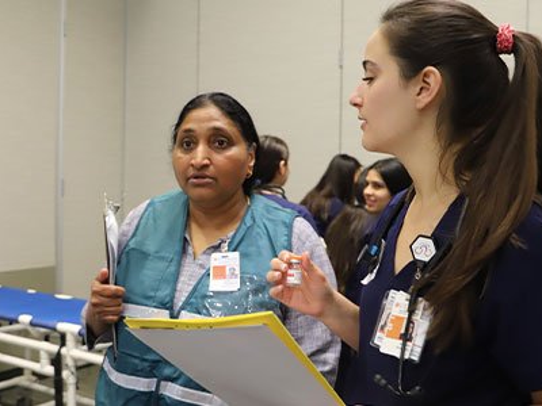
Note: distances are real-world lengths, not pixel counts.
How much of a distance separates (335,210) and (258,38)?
181cm

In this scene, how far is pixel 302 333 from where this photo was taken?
140cm

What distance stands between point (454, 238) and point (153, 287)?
30.6 inches

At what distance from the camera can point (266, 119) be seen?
15.2 ft

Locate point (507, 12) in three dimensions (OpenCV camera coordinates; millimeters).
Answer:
(1482, -1197, 3893)

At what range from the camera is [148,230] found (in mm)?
1509

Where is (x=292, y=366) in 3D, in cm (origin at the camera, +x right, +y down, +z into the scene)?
(3, 25, 94)

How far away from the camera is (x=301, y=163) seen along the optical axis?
14.8ft

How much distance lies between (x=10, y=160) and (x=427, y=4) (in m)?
3.86

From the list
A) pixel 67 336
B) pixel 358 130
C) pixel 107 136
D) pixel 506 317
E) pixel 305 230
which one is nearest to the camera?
pixel 506 317

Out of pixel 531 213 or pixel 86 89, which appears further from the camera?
pixel 86 89

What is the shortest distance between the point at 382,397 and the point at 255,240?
23.2 inches

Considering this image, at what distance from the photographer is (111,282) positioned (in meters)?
1.39

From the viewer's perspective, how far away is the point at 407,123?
3.14 ft

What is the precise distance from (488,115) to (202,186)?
0.74 metres

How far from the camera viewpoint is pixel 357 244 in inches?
111

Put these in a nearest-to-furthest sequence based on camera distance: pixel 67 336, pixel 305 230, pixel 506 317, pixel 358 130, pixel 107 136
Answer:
pixel 506 317
pixel 305 230
pixel 67 336
pixel 358 130
pixel 107 136

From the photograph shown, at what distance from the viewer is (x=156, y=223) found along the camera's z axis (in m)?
1.52

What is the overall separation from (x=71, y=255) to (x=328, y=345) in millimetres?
3690

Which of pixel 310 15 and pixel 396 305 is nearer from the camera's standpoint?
pixel 396 305

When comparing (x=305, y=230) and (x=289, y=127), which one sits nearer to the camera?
(x=305, y=230)

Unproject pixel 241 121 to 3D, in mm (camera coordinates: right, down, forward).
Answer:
(-76, -213, 1564)

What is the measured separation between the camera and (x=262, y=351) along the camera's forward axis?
95 centimetres
